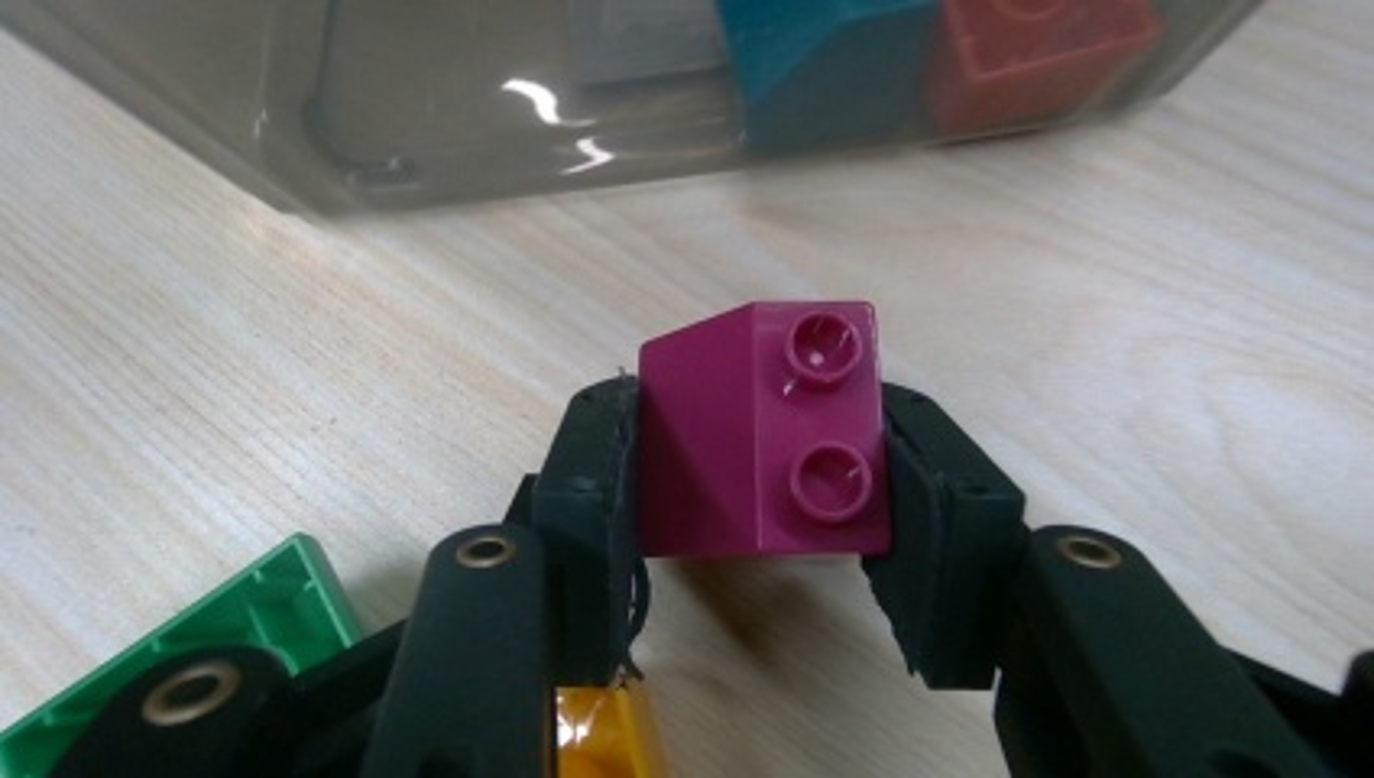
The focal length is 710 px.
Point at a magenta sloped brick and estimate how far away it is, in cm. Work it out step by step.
Position in the image: (763, 439)
Endpoints: (761, 302), (766, 552)
Span in the image = sqrt((766 - 761)^2 + (552 - 302)^2) = 250 px
True span ≈ 2.9 cm
Depth = focal length * true span / span in the image = 710 * 2.9 / 250 = 8.2 cm
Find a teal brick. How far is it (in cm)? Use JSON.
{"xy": [827, 66], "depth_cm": 11.7}
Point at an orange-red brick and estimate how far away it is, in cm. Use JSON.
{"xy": [1041, 50], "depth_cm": 11.5}
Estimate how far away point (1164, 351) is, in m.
0.125
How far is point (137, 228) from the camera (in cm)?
14.9
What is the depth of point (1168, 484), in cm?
11.8
